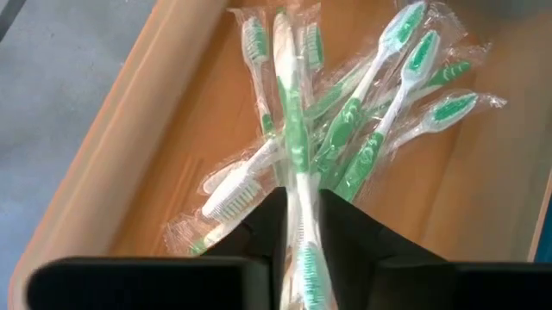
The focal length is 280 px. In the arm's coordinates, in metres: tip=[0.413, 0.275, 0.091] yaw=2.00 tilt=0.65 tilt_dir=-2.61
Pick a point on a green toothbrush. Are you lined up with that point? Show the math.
Green toothbrush: pixel (293, 164)
Going straight down, the gripper lands at: (303, 213)
Offset right in the picture ~ -0.004 m
Offset up in the picture ~ 0.025 m
Picture right, in the arm's axes = (cos(yaw), sin(yaw)) = (cos(2.00), sin(2.00)) = (-0.416, 0.909)
Picture up, in the arm's axes = (-sin(yaw), cos(yaw)) = (-0.909, -0.416)
Move = offset right * picture right + offset up * picture up = -0.004 * (-0.416, 0.909) + 0.025 * (-0.909, -0.416) = (-0.021, -0.014) m
Goal = tip + move = (0.413, 0.275) + (-0.021, -0.014) = (0.392, 0.261) m
Distance to move = sqrt((-0.021)**2 + (-0.014)**2) = 0.025 m
Lined up (within 0.02 m)? 0.025 >= 0.02, so no
